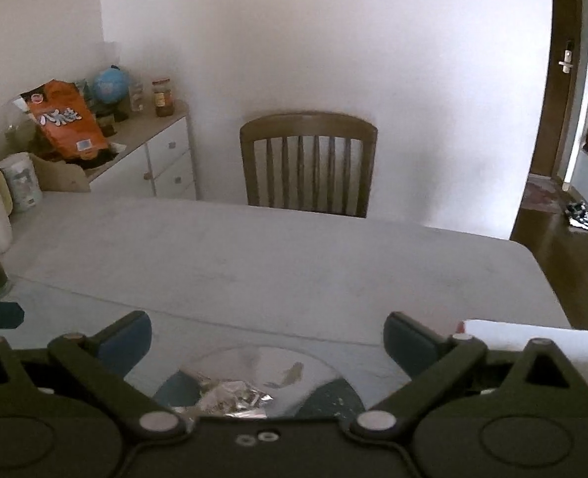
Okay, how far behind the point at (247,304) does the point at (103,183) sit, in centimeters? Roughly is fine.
36 centimetres
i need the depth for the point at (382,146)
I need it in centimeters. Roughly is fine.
126 centimetres
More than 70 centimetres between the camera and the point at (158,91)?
yes
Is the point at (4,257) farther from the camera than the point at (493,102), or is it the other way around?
the point at (493,102)
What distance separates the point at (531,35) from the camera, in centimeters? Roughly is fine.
90 centimetres
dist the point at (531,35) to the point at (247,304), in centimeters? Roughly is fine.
123 centimetres
